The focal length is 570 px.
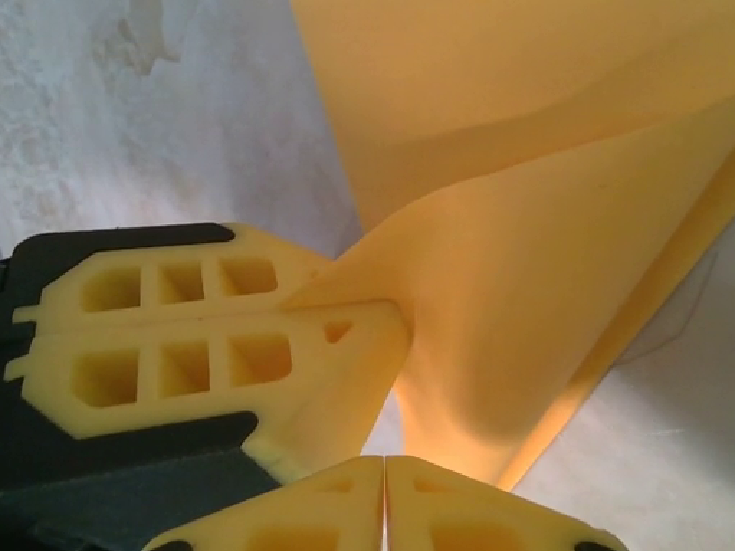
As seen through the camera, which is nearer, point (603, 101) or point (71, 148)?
point (603, 101)

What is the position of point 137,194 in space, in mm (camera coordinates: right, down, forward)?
(-93, -33, 231)

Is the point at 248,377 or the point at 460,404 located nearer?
the point at 248,377

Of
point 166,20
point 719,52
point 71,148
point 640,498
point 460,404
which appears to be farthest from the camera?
point 71,148

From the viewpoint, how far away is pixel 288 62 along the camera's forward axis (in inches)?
5.11

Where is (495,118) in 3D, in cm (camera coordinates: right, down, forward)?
(2.1, -2.6, 9.3)

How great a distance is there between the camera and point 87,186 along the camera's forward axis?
0.281 meters

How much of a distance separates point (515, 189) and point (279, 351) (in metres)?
0.049

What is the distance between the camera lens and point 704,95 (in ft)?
0.226

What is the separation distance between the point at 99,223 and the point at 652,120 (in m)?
0.272

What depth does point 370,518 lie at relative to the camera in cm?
6.9

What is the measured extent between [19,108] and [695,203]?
0.368 metres

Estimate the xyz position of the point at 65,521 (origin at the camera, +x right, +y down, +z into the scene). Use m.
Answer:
(-0.042, 0.034, 0.080)

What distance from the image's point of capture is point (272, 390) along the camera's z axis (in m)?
0.090

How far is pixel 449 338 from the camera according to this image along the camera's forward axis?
0.371ft

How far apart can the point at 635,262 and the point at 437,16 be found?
0.052 meters

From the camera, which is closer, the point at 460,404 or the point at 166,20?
the point at 460,404

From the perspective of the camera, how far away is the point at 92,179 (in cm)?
27.1

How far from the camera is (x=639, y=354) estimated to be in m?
0.087

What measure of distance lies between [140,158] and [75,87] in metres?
0.062

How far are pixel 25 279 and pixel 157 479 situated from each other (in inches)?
1.76

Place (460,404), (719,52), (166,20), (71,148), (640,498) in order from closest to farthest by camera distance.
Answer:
(719,52) < (640,498) < (460,404) < (166,20) < (71,148)

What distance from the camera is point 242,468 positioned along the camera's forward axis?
3.36 inches
